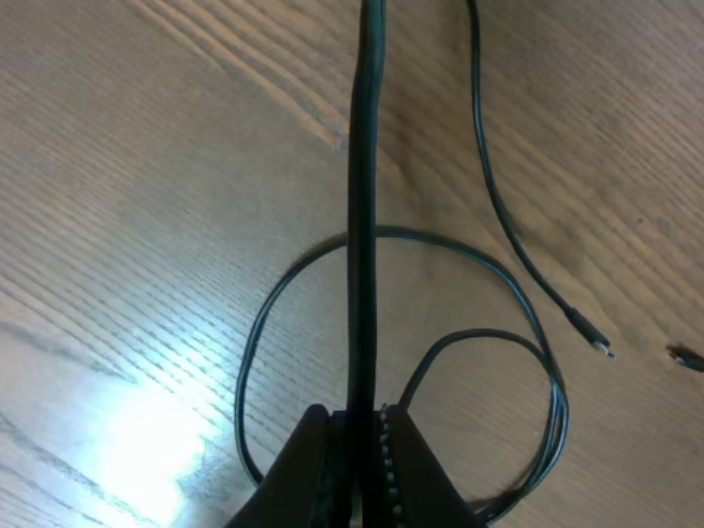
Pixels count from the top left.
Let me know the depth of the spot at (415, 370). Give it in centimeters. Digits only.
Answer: 29.8
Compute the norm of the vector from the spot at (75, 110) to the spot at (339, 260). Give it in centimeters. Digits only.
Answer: 17.2
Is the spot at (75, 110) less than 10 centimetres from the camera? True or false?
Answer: false
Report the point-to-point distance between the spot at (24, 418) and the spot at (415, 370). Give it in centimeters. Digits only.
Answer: 23.5
